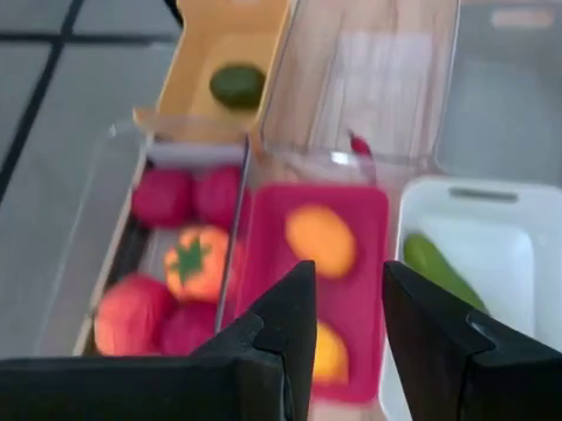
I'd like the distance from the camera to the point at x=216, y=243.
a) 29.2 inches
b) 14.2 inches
b
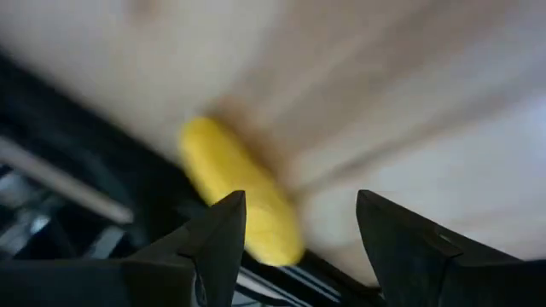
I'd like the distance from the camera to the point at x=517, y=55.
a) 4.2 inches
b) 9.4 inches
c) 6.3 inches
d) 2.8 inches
a
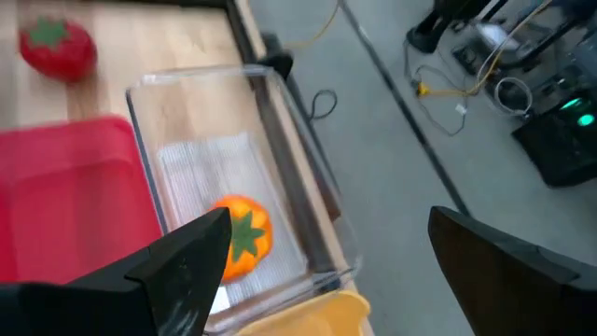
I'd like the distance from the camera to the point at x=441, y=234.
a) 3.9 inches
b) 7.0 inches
a
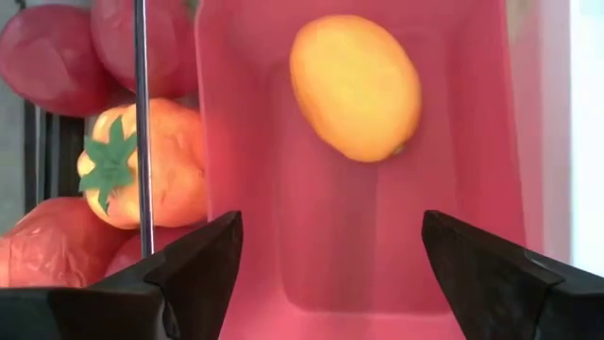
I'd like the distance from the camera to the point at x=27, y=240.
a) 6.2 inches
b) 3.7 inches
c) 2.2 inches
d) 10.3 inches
a
